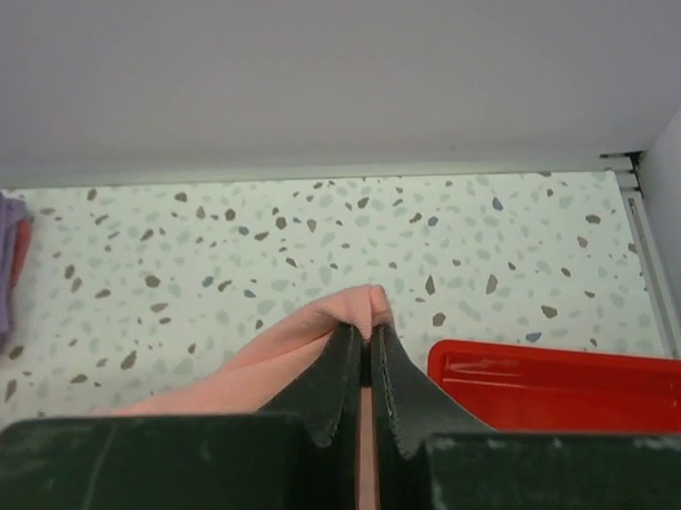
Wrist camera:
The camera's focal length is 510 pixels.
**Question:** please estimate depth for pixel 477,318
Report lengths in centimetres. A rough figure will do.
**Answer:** Roughly 59 centimeters.

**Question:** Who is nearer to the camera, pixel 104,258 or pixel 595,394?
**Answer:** Pixel 595,394.

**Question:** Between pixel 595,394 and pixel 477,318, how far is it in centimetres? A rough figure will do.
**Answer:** Roughly 15 centimeters.

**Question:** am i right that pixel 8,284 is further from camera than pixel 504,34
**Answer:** Yes.

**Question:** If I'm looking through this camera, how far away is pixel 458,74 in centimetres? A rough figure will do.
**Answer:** Roughly 58 centimeters.

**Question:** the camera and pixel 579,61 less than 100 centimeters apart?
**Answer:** Yes.

